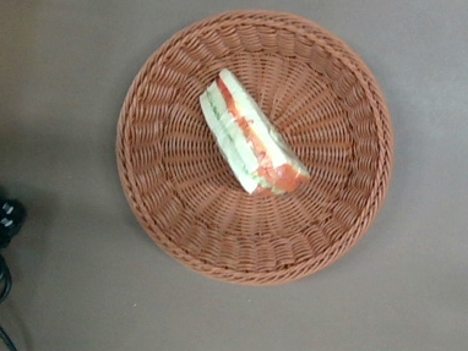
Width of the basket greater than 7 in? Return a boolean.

true

